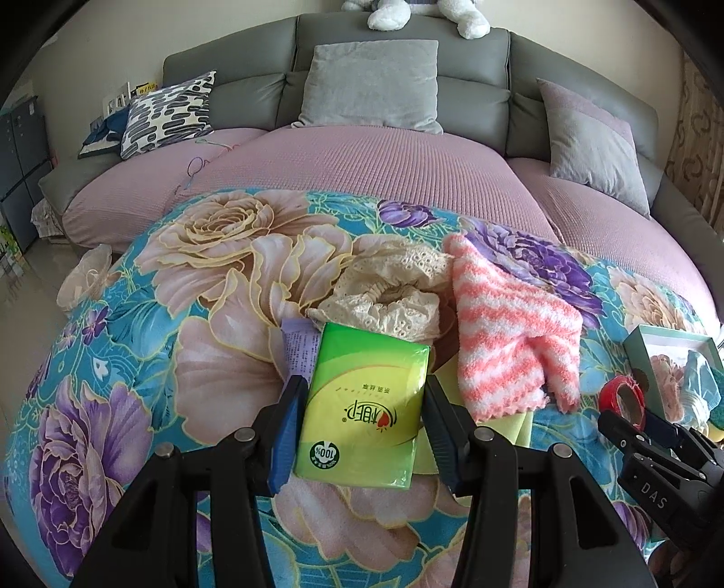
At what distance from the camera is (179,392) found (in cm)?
16.5

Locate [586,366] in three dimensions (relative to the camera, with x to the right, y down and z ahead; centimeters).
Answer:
(20.3, 5.0, 18.7)

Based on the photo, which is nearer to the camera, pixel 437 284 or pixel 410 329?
pixel 410 329

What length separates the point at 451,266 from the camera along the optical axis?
0.188m

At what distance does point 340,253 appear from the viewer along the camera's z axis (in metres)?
0.261

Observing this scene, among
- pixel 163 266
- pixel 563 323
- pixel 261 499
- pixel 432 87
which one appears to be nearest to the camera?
pixel 261 499

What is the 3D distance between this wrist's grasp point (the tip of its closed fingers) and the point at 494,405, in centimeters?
8.3

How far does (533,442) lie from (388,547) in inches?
4.59

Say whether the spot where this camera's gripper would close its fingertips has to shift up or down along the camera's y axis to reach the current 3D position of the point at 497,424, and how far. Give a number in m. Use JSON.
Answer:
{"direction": "down", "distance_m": 0.033}

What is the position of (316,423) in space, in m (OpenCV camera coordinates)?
(-0.016, 0.040, 0.094)

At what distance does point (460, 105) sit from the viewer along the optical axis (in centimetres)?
63.2

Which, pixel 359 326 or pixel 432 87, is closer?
pixel 359 326

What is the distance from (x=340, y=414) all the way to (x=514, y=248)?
29.2 cm

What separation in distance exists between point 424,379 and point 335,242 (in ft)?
0.649

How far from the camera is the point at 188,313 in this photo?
20.1 cm

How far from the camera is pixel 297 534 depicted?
0.386 feet

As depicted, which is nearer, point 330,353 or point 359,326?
point 330,353

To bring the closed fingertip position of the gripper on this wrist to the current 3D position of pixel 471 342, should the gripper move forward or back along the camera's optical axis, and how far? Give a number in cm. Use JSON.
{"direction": "forward", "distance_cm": 2.6}

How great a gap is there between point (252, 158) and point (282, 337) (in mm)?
449

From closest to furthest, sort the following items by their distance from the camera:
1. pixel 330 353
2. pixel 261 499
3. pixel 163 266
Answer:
1. pixel 330 353
2. pixel 261 499
3. pixel 163 266

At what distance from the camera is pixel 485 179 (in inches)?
16.66

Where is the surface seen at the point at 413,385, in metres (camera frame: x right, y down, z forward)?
(0.021, 0.029, 0.105)

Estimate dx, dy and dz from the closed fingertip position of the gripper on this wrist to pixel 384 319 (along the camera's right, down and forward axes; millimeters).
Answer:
(15, -30, 38)

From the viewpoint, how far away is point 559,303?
0.163 m

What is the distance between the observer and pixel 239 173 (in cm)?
42.5

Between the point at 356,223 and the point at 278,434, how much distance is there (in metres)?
0.258

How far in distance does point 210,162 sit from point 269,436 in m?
0.715
